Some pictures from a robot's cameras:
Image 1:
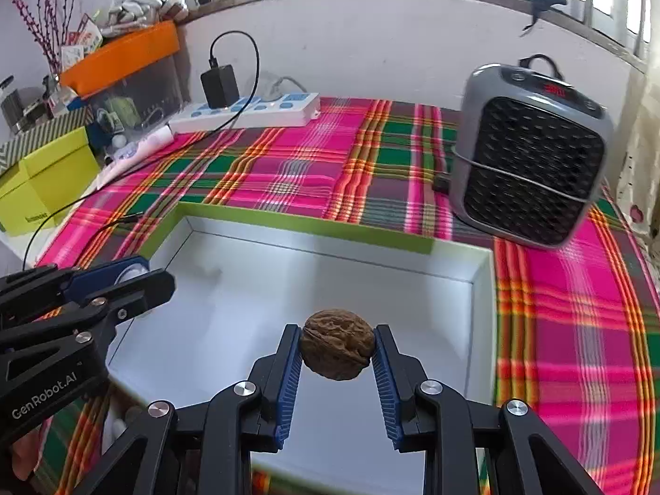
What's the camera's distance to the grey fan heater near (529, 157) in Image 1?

It's 5.8 inches away.

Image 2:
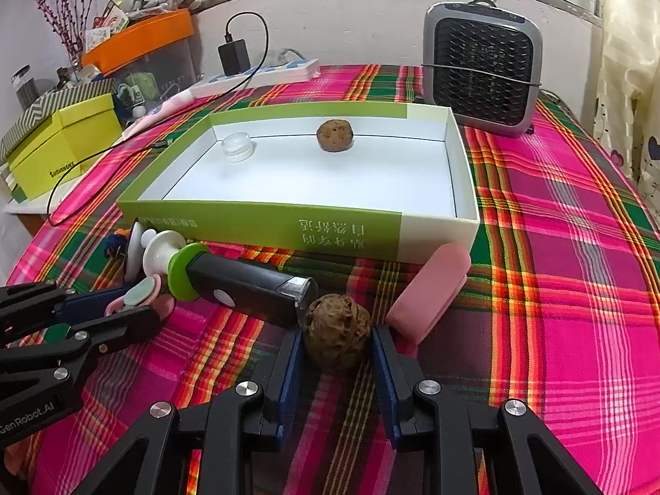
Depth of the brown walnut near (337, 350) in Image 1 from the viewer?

The camera is 4.1 inches from the brown walnut near (337, 350) in Image 1.

